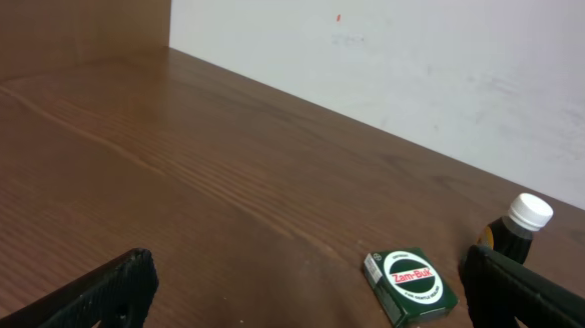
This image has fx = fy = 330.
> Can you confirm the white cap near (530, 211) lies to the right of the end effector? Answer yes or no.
yes
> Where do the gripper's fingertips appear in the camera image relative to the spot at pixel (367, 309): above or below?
The gripper's fingertips appear above the spot at pixel (367, 309) in the camera image.
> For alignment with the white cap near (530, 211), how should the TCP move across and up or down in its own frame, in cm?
Shift 20.0 cm to the right and 10.1 cm down.
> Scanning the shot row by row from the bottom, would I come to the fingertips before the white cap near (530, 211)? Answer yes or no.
Yes.
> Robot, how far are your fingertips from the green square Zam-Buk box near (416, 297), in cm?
22.7 cm from the fingertips.
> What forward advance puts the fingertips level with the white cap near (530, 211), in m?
The white cap near (530, 211): 0.159 m.
